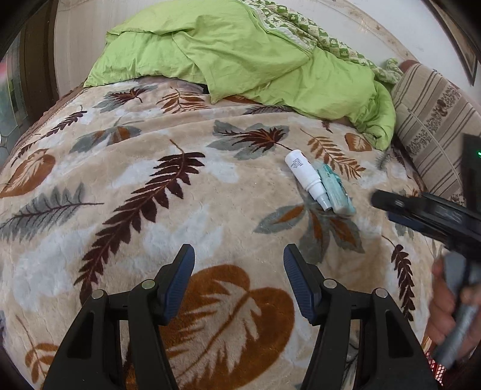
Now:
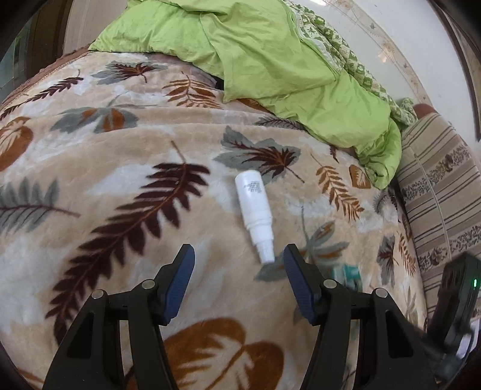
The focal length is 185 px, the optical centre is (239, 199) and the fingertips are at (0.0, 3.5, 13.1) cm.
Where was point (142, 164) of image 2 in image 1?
[148, 160]
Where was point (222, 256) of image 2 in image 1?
[221, 215]
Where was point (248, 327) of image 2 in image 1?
[252, 273]
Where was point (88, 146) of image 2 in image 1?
[103, 155]
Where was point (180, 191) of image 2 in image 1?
[181, 172]
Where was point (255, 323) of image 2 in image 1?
[258, 270]
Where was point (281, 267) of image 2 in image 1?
[279, 221]
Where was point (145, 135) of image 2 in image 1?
[147, 139]
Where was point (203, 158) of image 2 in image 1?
[197, 147]
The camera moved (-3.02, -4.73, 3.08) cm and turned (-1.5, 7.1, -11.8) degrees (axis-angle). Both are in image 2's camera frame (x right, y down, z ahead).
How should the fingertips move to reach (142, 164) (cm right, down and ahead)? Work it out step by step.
In image 1: (148, 160)
Lens distortion: too large to triangulate
Depth ≈ 17.1 cm
Right of the camera ≈ -10.2 cm
Down from the camera ≈ -3.7 cm
Offset = (right, down, depth) - fingertips = (-10.2, -3.7, 17.1) - (0.0, 3.5, 13.1) = (-10.2, -7.2, 4.0) cm
If I closed now, would that point be between the fingertips? no
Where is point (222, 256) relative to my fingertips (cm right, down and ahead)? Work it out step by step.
In image 1: (221, 215)
Lens distortion: small
Corrected for the turn = (221, 215) rotated by (1.5, -7.1, 11.8) degrees = (195, 204)
Disparity in y = 204 - 256 = -52 px
Pixels from centre = 204 - 199 = 5 px
Depth = (focal length · move down - pixels from centre · move ahead) / disparity = (185 · (-4.73) - 5 · 3.08) / (-52) = (-875.05 - 15.4) / (-52) = -890.45 / (-52) = 17.1 cm
Right of the camera ≈ -1.6 cm
Down from the camera ≈ 5.5 cm
Offset = (right, down, depth) - fingertips = (-1.6, 5.5, 17.1) - (0.0, 3.5, 13.1) = (-1.6, 2.0, 4.0) cm
If I closed now, would that point be between the fingertips? no
